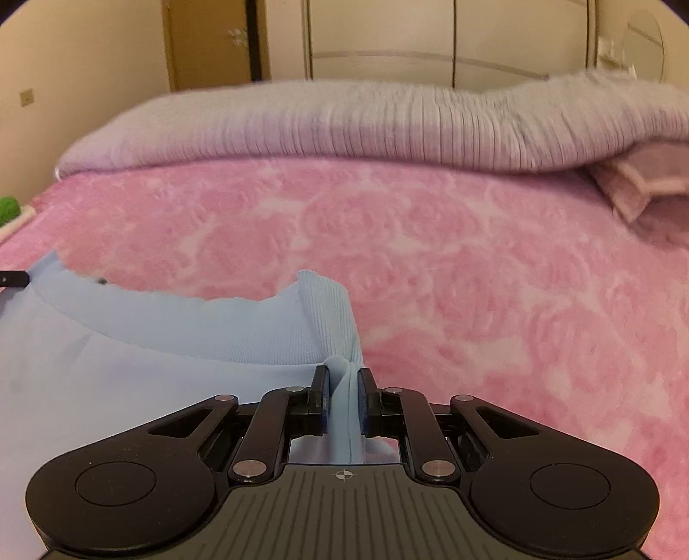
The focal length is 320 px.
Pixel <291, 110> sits 0.532 meters from the camera.
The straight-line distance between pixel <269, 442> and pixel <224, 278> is 0.233 meters.
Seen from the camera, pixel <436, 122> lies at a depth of 0.499 meters.
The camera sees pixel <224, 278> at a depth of 0.272 meters.
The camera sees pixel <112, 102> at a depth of 1.381 meters.
